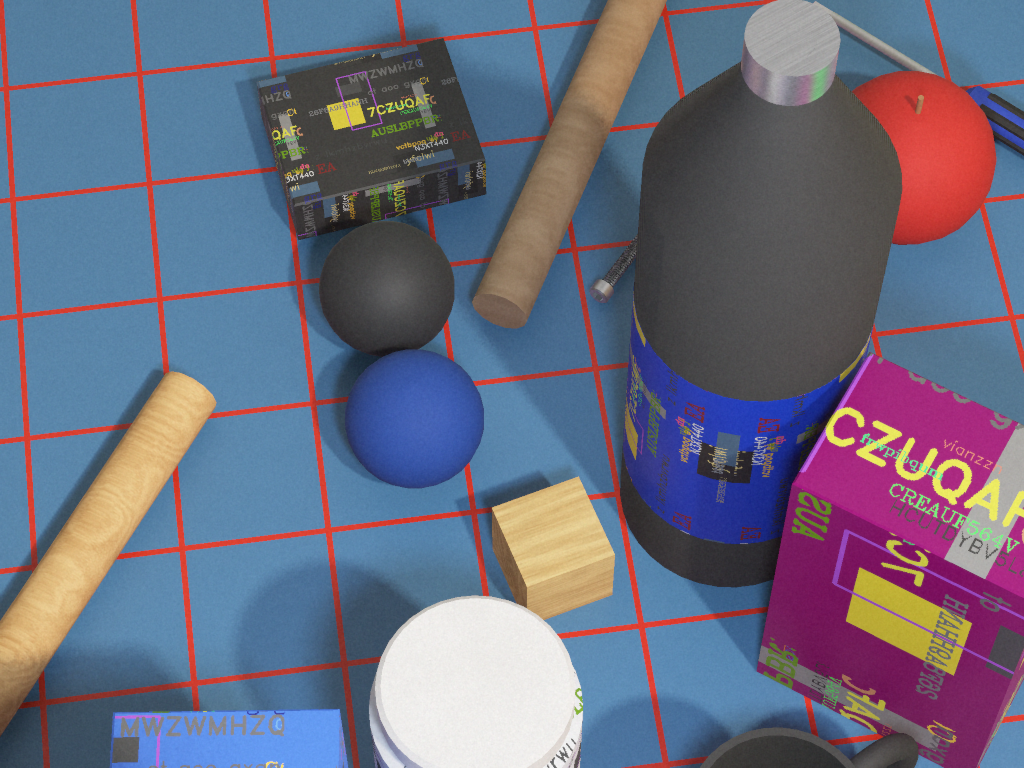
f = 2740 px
Checking: how far is the ball near 386,288 from my camera right now?
=> Maybe 111.5 cm.
Checking: how far is pixel 595,54 from my camera right now?
=> Maybe 120.7 cm.
Checking: how far is the box near 372,138 from my camera right now?
=> Maybe 118.1 cm.
Checking: how far is the bolt near 614,274 from my camera right now?
=> Maybe 117.2 cm.
Checking: how far is the bottle near 750,294 from my camera right now?
=> Maybe 91.0 cm.
Checking: how far is pixel 485,20 from my camera right now?
=> Maybe 124.7 cm.
